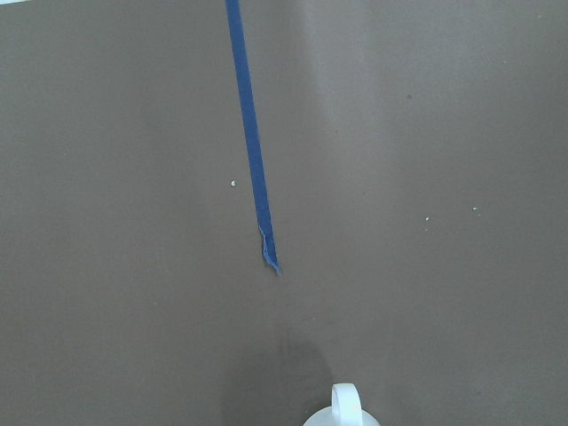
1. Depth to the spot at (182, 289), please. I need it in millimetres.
292 millimetres
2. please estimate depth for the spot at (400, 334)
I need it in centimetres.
29.2 centimetres
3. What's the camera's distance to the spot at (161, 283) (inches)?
11.5 inches
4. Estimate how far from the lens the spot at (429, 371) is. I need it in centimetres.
29.0 centimetres
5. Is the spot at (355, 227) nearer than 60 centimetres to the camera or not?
yes
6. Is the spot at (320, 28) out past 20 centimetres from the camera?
yes
